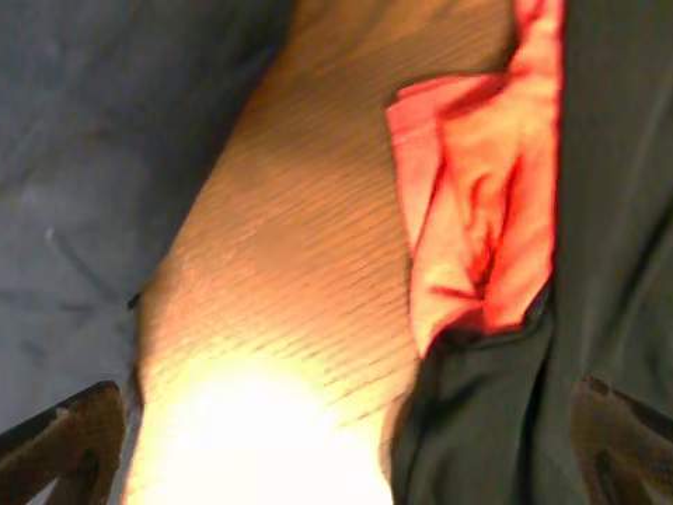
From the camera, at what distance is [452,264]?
0.718 feet

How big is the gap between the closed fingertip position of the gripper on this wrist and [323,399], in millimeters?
142

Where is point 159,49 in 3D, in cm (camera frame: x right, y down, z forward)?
(-8.5, -9.8, 21.9)

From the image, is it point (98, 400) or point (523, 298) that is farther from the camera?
point (523, 298)

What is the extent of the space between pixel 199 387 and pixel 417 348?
11.1 cm

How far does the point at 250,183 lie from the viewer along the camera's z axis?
0.737 feet

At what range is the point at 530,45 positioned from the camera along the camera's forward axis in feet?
0.688

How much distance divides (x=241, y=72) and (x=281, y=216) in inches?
2.87

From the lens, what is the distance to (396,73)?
22.5 centimetres

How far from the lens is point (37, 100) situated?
217 millimetres

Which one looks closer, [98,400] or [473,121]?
[98,400]

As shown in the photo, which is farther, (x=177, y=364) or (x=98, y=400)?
(x=177, y=364)

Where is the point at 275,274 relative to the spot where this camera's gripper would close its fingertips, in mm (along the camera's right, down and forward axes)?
(-31, -24, 132)

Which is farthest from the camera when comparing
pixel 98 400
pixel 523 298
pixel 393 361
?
pixel 393 361

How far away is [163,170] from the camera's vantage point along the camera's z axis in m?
0.222

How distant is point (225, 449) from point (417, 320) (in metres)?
0.116

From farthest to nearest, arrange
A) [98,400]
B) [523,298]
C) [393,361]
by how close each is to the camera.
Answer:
[393,361], [523,298], [98,400]

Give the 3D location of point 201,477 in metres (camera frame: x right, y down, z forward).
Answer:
(-0.068, 0.114, 0.229)

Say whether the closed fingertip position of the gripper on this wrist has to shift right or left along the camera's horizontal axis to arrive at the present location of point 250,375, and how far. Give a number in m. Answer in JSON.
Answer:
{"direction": "left", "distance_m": 0.044}

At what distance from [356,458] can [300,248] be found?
111 millimetres

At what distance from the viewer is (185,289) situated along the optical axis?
0.225m

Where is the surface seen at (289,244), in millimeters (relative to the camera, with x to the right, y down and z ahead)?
(-23, -4, 227)

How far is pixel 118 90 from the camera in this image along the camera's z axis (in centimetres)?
21.9

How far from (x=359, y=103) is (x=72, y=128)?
0.457 feet

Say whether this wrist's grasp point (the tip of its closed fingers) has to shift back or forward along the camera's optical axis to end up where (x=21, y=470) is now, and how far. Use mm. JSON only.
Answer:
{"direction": "back", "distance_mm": 27}

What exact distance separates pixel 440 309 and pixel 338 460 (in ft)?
0.309

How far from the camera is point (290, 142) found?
0.225 metres
